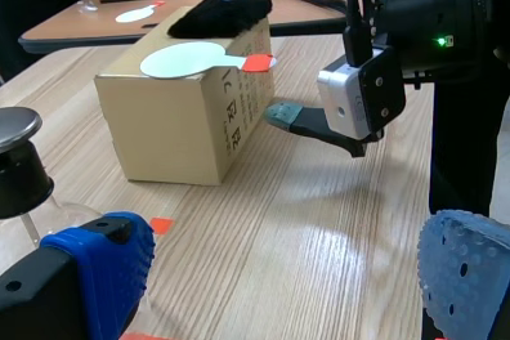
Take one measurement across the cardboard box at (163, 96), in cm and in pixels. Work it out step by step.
Actual size ≈ 13.0 cm
Endpoints: (116, 60), (236, 154)
Size in pixels = √((236 − 116)² + (154 − 60)²) = 152 px
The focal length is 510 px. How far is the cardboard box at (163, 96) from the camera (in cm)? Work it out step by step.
Distance = focal length × actual size ÷ size in pixels = 510 × 13.0 ÷ 152 = 43.6 cm
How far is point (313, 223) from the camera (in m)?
0.39
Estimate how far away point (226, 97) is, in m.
0.43
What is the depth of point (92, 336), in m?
0.10
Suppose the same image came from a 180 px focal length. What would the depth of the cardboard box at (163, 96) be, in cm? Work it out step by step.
Distance = focal length × actual size ÷ size in pixels = 180 × 13.0 ÷ 152 = 15.4 cm
